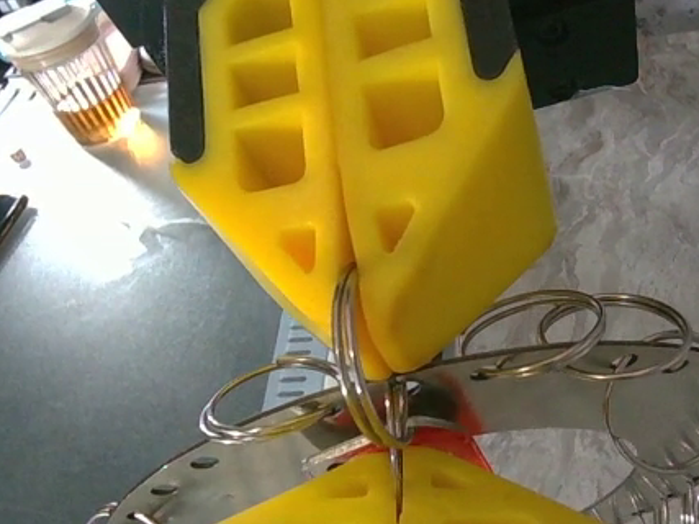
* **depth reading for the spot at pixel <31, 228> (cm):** 62
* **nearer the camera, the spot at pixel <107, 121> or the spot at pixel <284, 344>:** spot at pixel <284, 344>
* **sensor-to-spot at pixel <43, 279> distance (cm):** 57
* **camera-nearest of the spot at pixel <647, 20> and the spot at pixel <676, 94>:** spot at pixel <676, 94>
